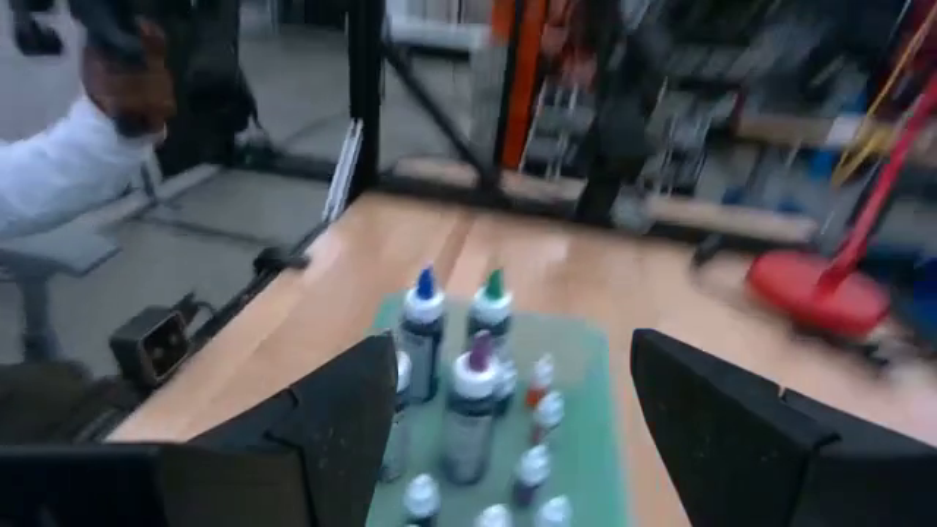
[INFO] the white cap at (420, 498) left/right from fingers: 4.0 cm to the left
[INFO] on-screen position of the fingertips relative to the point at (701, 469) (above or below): above
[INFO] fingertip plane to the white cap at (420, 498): 11.3 cm
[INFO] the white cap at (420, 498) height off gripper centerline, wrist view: 16.8 cm down
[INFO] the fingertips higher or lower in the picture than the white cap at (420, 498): higher
